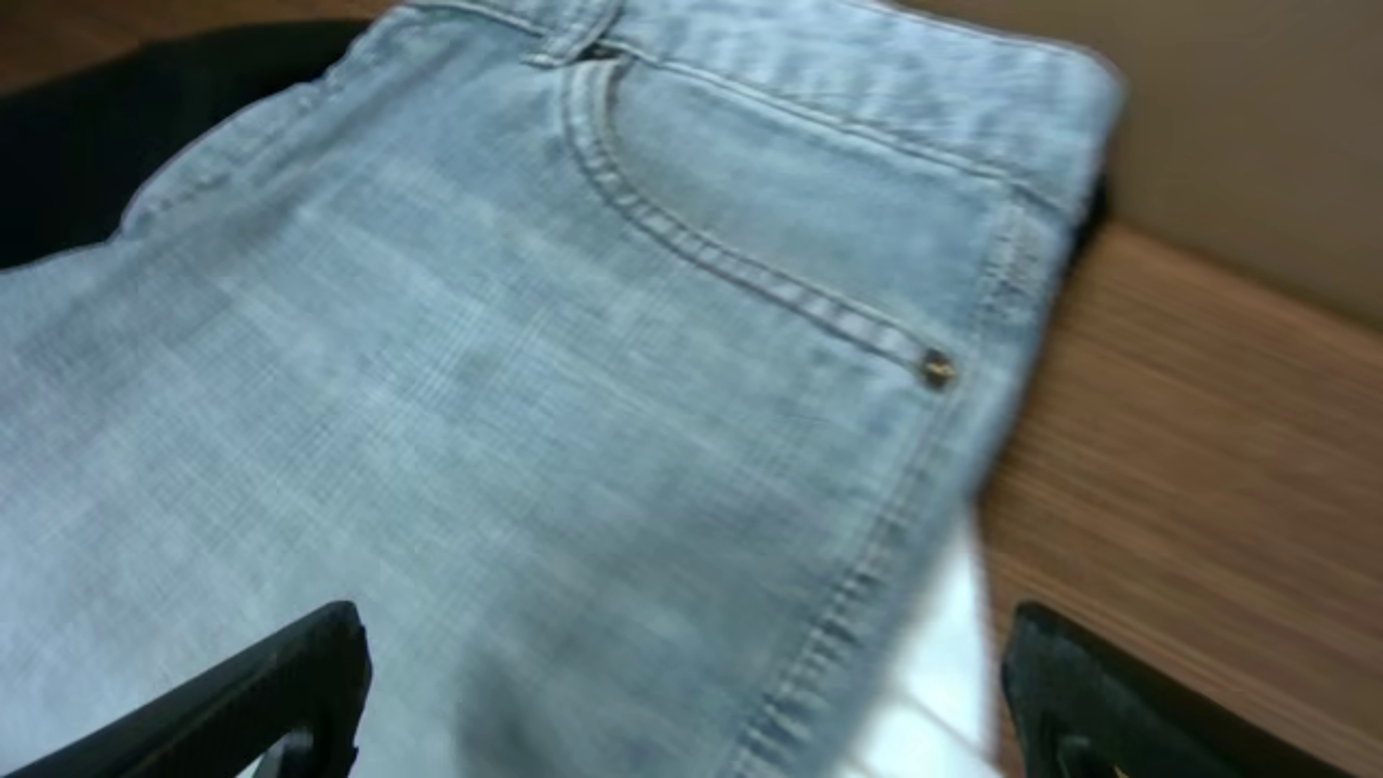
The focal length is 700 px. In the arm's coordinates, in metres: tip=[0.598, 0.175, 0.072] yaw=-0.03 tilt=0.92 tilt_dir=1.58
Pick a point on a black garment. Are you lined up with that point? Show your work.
Black garment: pixel (94, 128)
Where the gripper would land if it went straight down: (697, 667)
Offset right in the picture: about -0.194 m
Offset up in the picture: about 0.158 m
Picture right, in the arm's axes = (cos(yaw), sin(yaw)) = (cos(-0.03), sin(-0.03)) = (1.000, -0.030)
Picture up, in the arm's axes = (-sin(yaw), cos(yaw)) = (0.030, 1.000)
Move = offset right * picture right + offset up * picture up = -0.194 * (1.000, -0.030) + 0.158 * (0.030, 1.000) = (-0.189, 0.164) m
Goal = tip + move = (0.598, 0.175) + (-0.189, 0.164) = (0.409, 0.339) m
Length of the move = sqrt((-0.189)^2 + 0.164^2) = 0.250 m
Lined up (within 0.02 m)? 0.250 >= 0.02, so no
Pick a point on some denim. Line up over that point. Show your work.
Denim: pixel (530, 355)
Where the gripper would land if it went straight down: (697, 667)
Offset right in the picture: about -0.035 m
Offset up in the picture: about 0.059 m
Picture right, in the arm's axes = (cos(yaw), sin(yaw)) = (cos(-0.03), sin(-0.03)) = (1.000, -0.030)
Picture up, in the arm's axes = (-sin(yaw), cos(yaw)) = (0.030, 1.000)
Move = offset right * picture right + offset up * picture up = -0.035 * (1.000, -0.030) + 0.059 * (0.030, 1.000) = (-0.033, 0.060) m
Goal = tip + move = (0.598, 0.175) + (-0.033, 0.060) = (0.565, 0.235) m
Length of the move = sqrt((-0.033)^2 + 0.060^2) = 0.068 m
Lined up already (within 0.02 m)? 0.068 >= 0.02, so no
